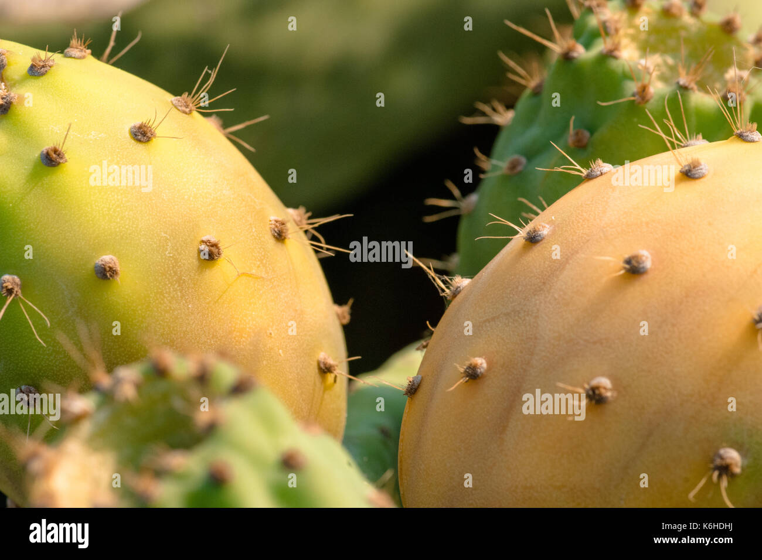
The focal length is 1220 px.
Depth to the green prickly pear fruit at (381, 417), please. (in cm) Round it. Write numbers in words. eighteen centimetres
